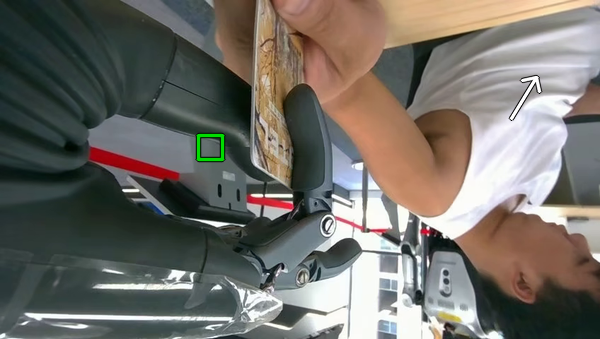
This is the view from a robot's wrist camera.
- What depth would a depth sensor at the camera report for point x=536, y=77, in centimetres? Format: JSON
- {"answer_cm": 58.5}
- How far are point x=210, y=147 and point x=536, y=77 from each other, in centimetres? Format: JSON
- {"answer_cm": 97.6}
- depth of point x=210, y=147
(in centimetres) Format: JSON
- {"answer_cm": 117.6}
